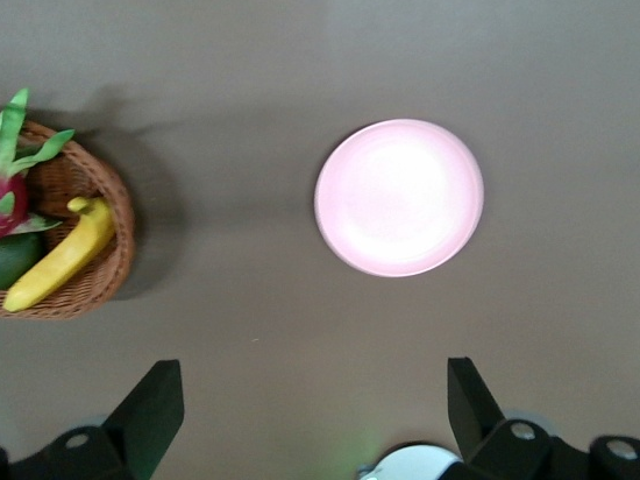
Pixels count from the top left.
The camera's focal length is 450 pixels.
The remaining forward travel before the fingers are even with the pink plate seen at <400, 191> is 15 inches.
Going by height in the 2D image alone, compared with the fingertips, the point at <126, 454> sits lower.
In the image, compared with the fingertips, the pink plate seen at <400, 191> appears higher.
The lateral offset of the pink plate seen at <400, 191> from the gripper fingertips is 3 inches to the right.
